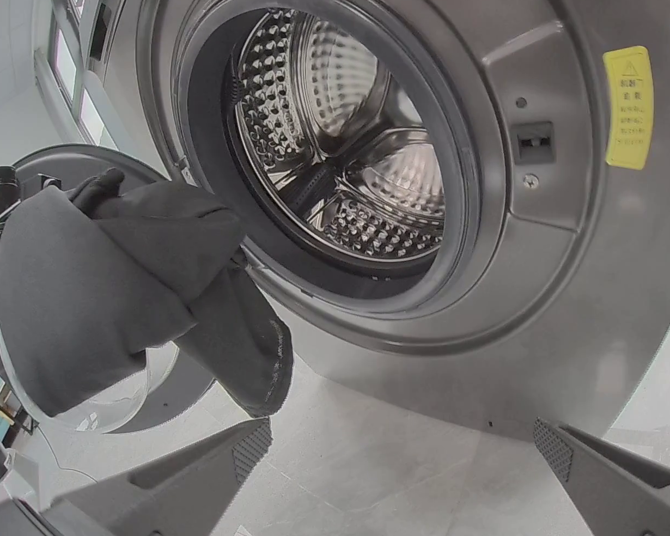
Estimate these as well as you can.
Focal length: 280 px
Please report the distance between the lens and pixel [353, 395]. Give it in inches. Around 23.1 inches.
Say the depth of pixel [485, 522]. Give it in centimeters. Around 28.3 centimeters.
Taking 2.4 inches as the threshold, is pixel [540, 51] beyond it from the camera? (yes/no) Yes.
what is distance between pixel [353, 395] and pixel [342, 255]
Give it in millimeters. Around 358 millimeters.
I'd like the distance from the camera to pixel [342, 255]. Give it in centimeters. Around 38.8 centimeters.
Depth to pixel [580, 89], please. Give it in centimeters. Around 8.0 centimeters.
